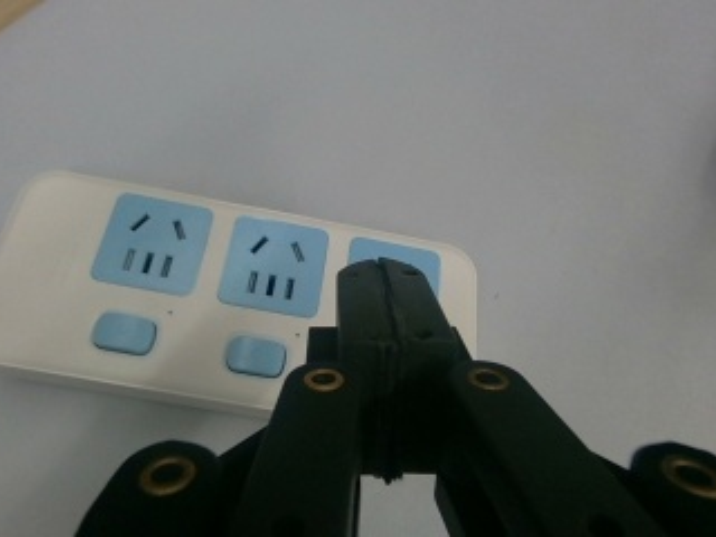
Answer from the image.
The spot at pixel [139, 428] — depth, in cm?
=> 17 cm
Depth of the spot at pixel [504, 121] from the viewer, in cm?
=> 26 cm
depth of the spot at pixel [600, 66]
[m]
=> 0.29 m
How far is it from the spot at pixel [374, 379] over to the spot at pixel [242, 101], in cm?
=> 19 cm
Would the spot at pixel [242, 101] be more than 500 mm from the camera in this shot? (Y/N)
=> N
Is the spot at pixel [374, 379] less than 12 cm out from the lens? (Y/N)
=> Y
